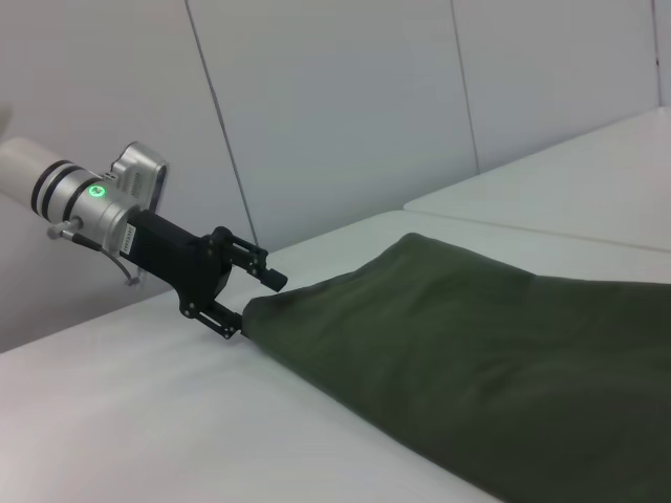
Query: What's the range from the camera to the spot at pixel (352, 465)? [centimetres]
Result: 37.7 cm
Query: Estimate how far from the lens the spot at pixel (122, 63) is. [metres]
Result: 0.816 m
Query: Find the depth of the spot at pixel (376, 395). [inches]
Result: 17.3 in
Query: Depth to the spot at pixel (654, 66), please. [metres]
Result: 1.185 m
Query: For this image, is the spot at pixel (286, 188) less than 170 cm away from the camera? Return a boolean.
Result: true
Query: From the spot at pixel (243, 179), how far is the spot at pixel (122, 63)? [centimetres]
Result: 21.7 cm
